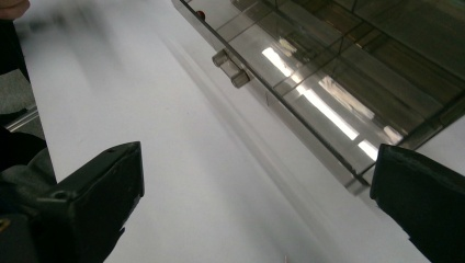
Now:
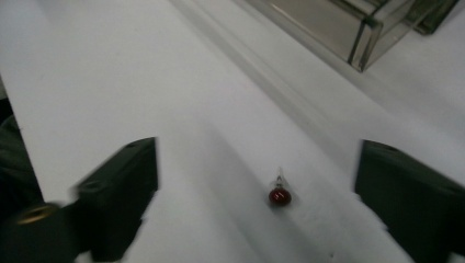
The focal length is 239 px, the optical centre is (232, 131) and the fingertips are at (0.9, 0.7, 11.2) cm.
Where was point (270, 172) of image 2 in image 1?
[278, 259]
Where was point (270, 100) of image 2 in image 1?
[280, 192]
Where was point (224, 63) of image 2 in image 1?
[242, 151]
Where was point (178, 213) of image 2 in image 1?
out of view
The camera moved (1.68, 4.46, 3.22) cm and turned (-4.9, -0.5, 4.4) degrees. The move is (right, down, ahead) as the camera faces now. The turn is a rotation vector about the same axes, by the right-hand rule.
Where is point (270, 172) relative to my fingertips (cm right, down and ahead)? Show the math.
In image 1: (278, 259)
Lens distortion: small
With the camera's turn undone = (278, 259) rotated by (4.9, 0.5, -4.4) degrees = (287, 230)
Shift in y = 230 - 172 = 58 px
Pixels from centre = 230 - 131 = 99 px
Depth = (focal length * move down - pixels from centre * move ahead) / shift = (239 * 4.46 - 99 * 3.22) / 58 = (1065.94 - 318.78) / 58 = 747.16 / 58 = 12.9 cm
Right of the camera = (x - centre x) * depth / focal length = (270 - 232) * 12.9 / 239 = 2.1 cm
Down from the camera = (y - centre y) * depth / focal length = (172 - 131) * 12.9 / 239 = 2.2 cm
Offset = (right, down, depth) - fingertips = (2.1, 2.2, 12.9) - (0.9, 0.7, 11.2) = (1.2, 1.5, 1.7) cm
Between the fingers? no
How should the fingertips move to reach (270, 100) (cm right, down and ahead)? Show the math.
In image 1: (280, 192)
Lens distortion: small
With the camera's turn undone = (280, 192) rotated by (4.9, 0.5, -4.4) degrees = (285, 167)
Shift in y = 167 - 100 = 67 px
Pixels from centre = 167 - 131 = 36 px
Depth = (focal length * move down - pixels from centre * move ahead) / shift = (239 * 4.46 - 36 * 3.22) / 67 = (1065.94 - 115.92) / 67 = 950.02 / 67 = 14.2 cm
Right of the camera = (x - centre x) * depth / focal length = (270 - 232) * 14.2 / 239 = 2.3 cm
Down from the camera = (y - centre y) * depth / focal length = (100 - 131) * 14.2 / 239 = -1.8 cm
Offset = (right, down, depth) - fingertips = (2.3, -1.8, 14.2) - (0.9, 0.7, 11.2) = (1.4, -2.5, 3.0) cm
Between the fingers? no
